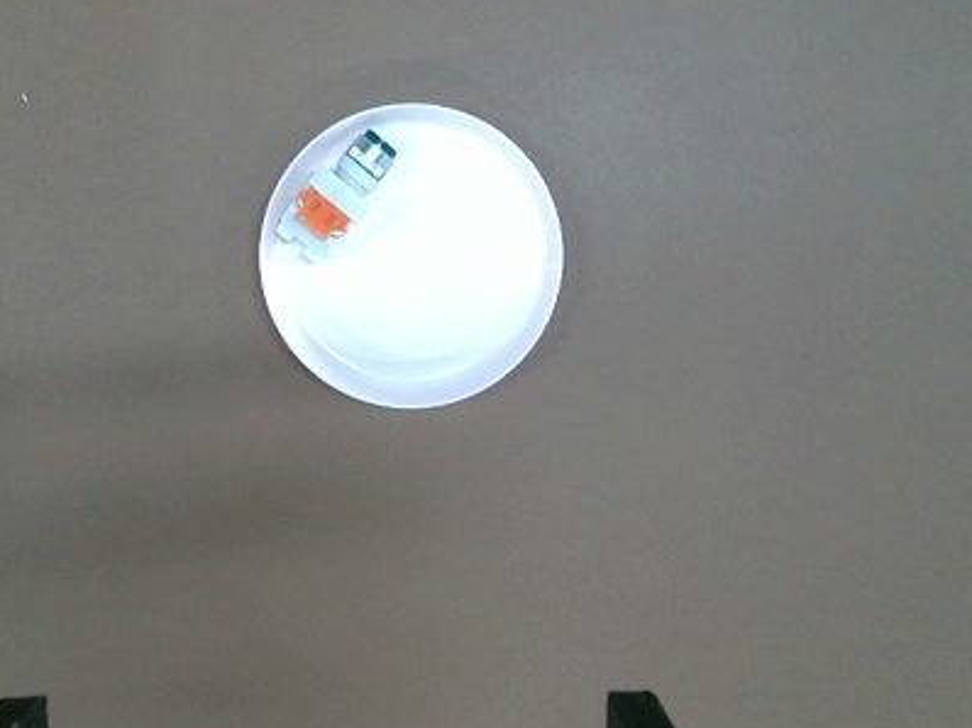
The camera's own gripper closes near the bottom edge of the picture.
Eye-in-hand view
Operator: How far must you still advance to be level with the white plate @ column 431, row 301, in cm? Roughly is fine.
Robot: 44 centimetres
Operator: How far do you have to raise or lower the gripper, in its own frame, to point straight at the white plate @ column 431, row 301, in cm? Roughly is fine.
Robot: up by 5 centimetres
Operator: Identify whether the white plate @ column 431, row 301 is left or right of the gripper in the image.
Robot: right
